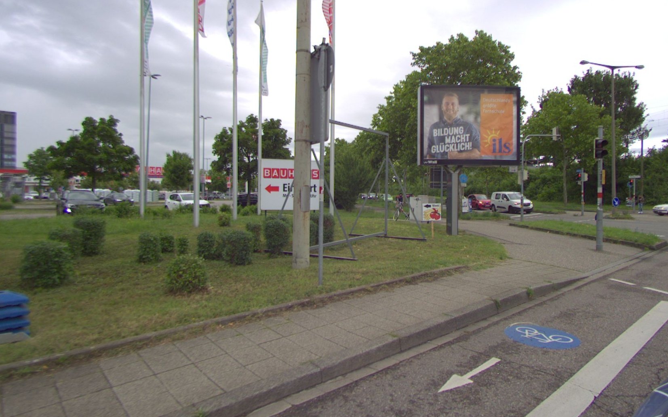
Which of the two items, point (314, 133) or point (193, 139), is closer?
point (314, 133)

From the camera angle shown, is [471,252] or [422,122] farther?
[422,122]

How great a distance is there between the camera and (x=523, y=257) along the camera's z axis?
9.41 m

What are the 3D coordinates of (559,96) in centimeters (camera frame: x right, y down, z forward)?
(2501, -1199, 4344)

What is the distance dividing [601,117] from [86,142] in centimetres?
4952

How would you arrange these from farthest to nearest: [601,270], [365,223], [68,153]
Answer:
[68,153] > [365,223] > [601,270]

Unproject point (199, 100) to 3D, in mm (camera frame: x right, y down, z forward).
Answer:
(-4692, -3637, 13968)

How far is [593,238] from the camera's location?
13960 millimetres

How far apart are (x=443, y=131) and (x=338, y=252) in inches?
289

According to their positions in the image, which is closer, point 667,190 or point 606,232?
point 606,232

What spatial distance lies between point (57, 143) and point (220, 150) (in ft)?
50.7

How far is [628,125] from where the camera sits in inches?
1871

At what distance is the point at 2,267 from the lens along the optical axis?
7.45 meters

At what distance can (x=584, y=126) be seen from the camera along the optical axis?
41.7m

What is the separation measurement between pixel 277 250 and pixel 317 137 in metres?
2.82

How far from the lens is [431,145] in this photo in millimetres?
14381

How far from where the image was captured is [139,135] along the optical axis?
730 inches

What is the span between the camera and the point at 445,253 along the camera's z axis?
8505 millimetres

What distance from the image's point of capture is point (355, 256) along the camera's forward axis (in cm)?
861

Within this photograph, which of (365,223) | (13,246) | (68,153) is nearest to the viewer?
(13,246)

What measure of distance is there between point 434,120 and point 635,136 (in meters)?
47.6

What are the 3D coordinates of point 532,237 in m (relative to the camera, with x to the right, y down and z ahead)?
(6.75, 0.97, 13.53)

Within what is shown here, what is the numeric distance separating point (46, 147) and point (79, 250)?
106 feet
